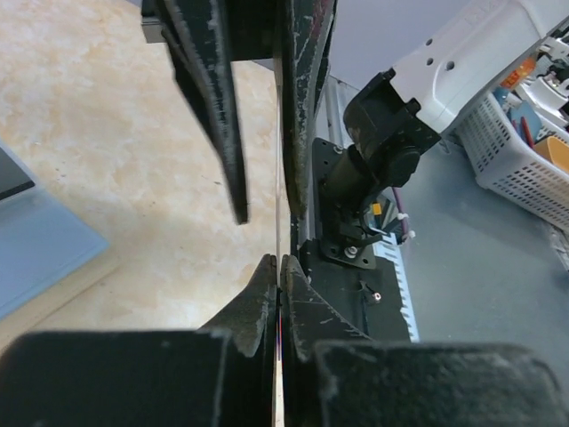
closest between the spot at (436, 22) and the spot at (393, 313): the spot at (393, 313)
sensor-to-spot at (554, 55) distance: 43.0 inches
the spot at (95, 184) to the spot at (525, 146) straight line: 24.1 inches
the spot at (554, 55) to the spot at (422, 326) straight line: 42.8 inches
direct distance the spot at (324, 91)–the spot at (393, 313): 15.7 inches
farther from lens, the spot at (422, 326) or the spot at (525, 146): the spot at (525, 146)
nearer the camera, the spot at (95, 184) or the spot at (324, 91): the spot at (95, 184)
